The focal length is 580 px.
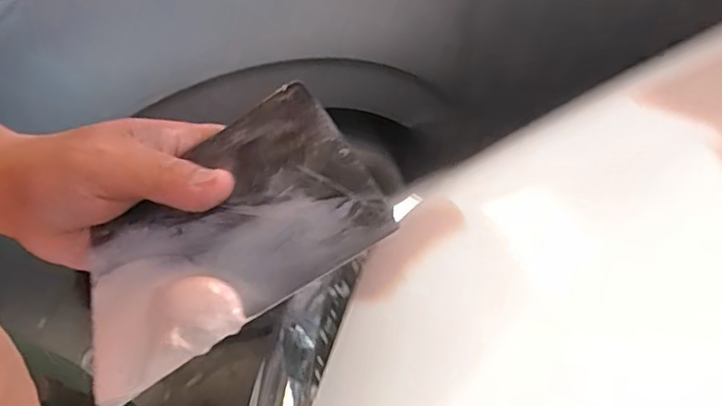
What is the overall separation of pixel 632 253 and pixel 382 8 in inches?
38.93

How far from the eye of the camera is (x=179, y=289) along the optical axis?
0.230 m

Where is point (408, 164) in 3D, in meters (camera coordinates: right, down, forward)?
(0.101, -0.083, 1.252)

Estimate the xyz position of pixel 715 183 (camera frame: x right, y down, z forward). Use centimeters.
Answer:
(31.6, -1.8, 54.2)

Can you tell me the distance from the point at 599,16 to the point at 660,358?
3.479ft

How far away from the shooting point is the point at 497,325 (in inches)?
22.55

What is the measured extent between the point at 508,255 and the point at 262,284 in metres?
0.409

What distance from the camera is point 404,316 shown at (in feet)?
1.957

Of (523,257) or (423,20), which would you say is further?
(423,20)

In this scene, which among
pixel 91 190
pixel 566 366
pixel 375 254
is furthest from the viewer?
pixel 375 254

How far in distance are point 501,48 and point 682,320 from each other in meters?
1.072

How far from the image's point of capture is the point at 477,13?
53.98 inches

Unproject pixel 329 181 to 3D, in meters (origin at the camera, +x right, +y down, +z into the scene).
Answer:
(-0.013, -0.009, 0.234)

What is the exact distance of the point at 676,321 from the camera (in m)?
0.522

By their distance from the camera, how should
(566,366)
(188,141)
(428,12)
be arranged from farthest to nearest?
(428,12), (566,366), (188,141)

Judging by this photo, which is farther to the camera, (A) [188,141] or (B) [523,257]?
(B) [523,257]

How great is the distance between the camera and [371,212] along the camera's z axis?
0.220 metres

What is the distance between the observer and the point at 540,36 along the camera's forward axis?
1.441 metres

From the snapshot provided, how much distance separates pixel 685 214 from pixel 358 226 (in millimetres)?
433

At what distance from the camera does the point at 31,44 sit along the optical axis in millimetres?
1523

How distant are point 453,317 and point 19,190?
0.432m

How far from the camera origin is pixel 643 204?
1.823 feet
